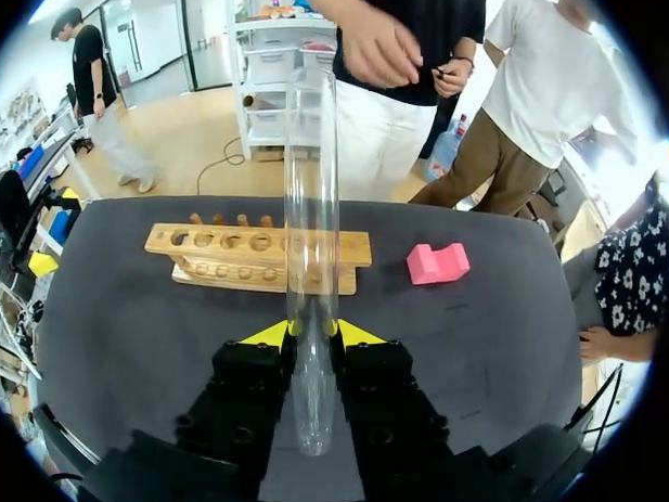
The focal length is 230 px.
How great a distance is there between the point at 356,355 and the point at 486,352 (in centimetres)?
29.8

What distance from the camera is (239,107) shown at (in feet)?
3.711

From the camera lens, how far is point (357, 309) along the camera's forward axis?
0.898 feet

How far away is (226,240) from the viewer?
20.9 centimetres

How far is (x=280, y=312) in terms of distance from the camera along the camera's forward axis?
0.852 feet

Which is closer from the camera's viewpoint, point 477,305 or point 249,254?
point 249,254

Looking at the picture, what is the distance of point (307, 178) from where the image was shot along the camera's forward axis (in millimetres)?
89

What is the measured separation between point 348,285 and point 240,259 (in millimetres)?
130

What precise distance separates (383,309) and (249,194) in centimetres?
127.9

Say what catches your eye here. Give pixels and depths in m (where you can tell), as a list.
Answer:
- test tube (313, 204): 0.091 m
- pink block (437, 264)
- wooden rack (231, 246): 0.207 m

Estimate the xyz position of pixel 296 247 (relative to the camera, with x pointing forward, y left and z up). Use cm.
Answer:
(9.2, 1.5, 0.1)

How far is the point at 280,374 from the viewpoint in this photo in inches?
2.74

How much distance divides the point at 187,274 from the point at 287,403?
0.199 metres

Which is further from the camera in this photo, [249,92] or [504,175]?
[249,92]

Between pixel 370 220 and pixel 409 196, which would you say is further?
pixel 409 196

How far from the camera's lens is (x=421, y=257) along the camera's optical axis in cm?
27.9

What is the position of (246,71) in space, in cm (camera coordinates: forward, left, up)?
(94.0, 48.8, 103.1)

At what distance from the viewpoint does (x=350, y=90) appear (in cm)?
49.7
